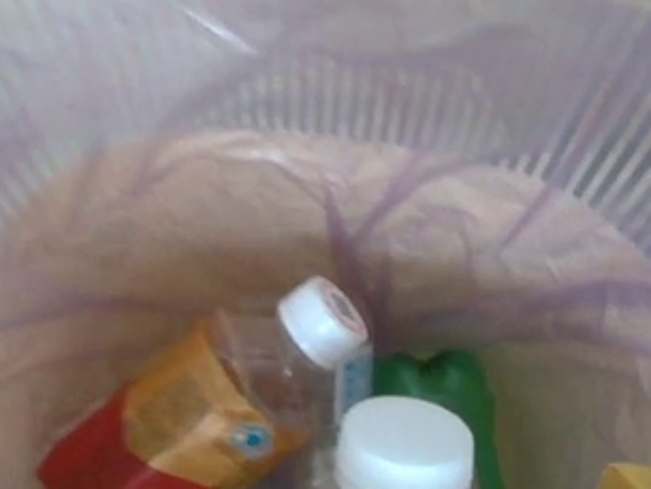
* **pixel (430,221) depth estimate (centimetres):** 31.4
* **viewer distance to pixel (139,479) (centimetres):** 29.5
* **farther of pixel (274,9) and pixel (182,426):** pixel (182,426)
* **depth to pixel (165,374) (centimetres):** 30.2
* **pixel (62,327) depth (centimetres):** 31.7
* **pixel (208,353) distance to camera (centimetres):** 29.8
